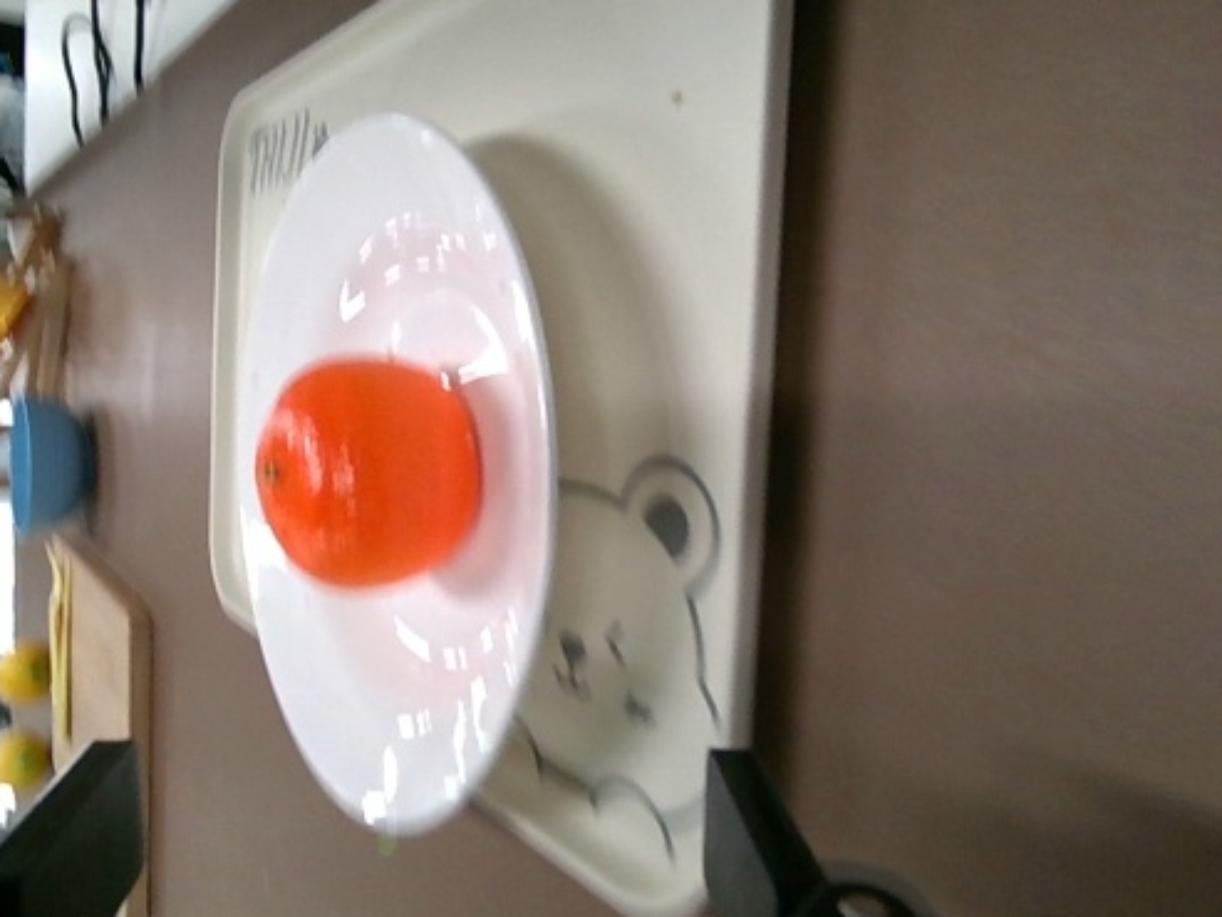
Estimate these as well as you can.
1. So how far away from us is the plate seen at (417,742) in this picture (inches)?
12.2 in
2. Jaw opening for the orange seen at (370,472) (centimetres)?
7.0 cm
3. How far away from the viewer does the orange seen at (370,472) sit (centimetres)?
27.9 cm
